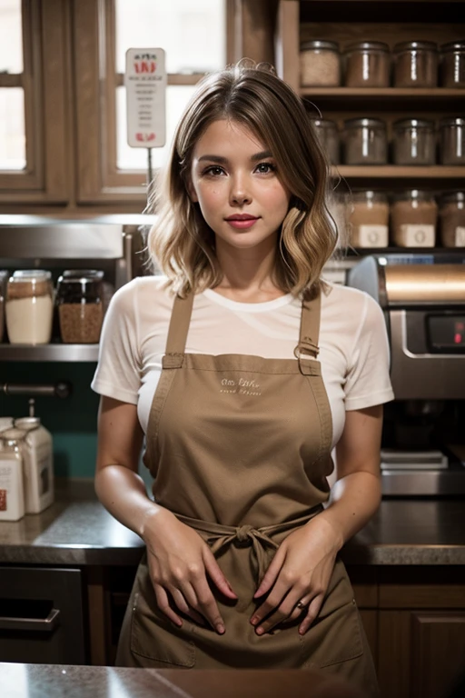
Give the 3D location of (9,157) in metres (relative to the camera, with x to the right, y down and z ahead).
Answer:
(-0.66, -0.57, 2.23)

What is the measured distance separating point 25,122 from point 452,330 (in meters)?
1.35

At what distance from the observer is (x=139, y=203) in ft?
7.09

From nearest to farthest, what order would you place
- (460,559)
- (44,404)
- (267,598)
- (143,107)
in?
(267,598) < (460,559) < (143,107) < (44,404)

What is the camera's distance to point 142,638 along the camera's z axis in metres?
1.27

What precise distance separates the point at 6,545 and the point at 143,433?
0.41 metres

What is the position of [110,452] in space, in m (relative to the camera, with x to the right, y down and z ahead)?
(-0.23, 0.19, 1.40)

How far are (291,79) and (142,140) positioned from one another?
0.40m

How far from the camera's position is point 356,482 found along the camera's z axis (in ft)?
4.47

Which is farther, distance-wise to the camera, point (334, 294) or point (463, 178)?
point (463, 178)

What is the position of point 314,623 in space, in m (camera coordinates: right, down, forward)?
(0.14, 0.46, 1.26)

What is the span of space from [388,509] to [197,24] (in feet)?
4.83

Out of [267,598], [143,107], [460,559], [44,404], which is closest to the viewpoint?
[267,598]

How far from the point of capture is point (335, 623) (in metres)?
1.26

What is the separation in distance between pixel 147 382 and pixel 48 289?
1.92ft

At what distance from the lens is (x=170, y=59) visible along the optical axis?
2.23 meters

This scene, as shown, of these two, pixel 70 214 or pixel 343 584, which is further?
pixel 70 214

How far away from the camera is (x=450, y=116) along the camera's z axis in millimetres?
2004

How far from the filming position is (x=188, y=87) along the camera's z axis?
7.30 ft

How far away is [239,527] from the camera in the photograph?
127 centimetres

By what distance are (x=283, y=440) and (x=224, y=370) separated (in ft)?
0.52

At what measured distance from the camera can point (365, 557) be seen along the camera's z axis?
1.48 metres
